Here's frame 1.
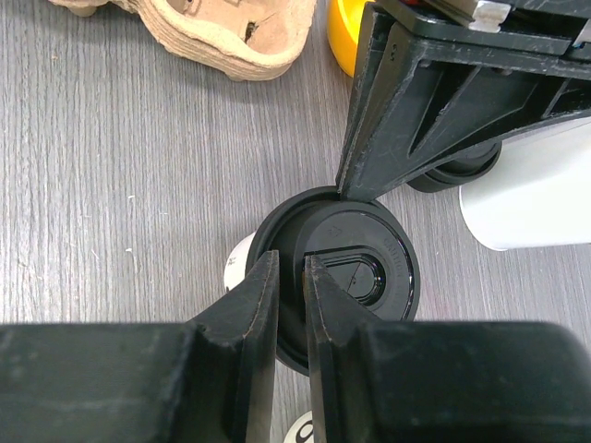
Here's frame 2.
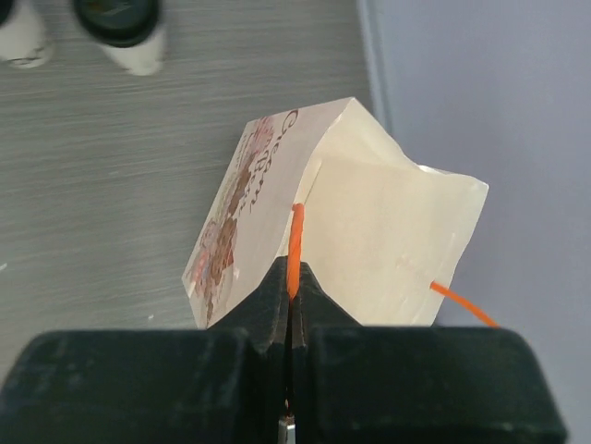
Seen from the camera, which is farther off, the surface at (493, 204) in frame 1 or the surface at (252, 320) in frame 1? surface at (493, 204) in frame 1
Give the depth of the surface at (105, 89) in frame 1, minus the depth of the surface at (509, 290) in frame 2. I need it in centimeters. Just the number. -15.4
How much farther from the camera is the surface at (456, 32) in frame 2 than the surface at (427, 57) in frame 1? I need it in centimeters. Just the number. 30.0
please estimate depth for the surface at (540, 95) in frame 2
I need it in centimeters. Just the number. 32.0
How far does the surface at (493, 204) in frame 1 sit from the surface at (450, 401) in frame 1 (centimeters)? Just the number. 34.6
